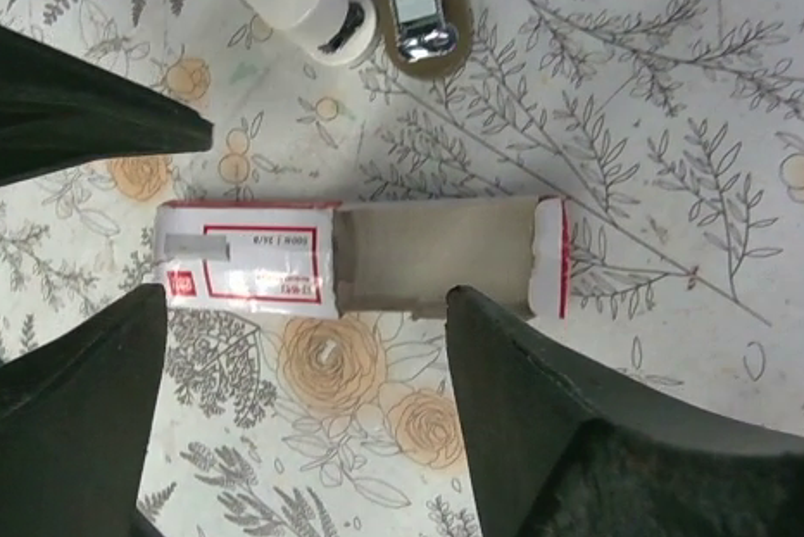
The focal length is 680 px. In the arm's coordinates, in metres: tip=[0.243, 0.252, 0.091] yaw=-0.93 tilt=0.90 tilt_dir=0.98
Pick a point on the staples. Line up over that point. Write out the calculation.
Staples: at (251, 261)
Going straight down, the gripper lands at: (405, 263)
Gap right in the picture ≈ -0.048 m
Gap up in the picture ≈ 0.001 m
Picture right, in the arm's axes = (cos(yaw), sin(yaw)) = (cos(-0.93), sin(-0.93)) = (0.598, -0.802)
Picture up, in the arm's axes = (-sin(yaw), cos(yaw)) = (0.802, 0.598)
Move = gap right × picture right + gap up × picture up = -0.048 × (0.598, -0.802) + 0.001 × (0.802, 0.598) = (-0.028, 0.039) m
Target = tip + move = (0.243, 0.252) + (-0.028, 0.039) = (0.215, 0.291) m
Length of the move = √((-0.028)² + 0.039²) = 0.048 m
Lined up before the move (within 0.02 m)? 0.048 ≥ 0.02, so no
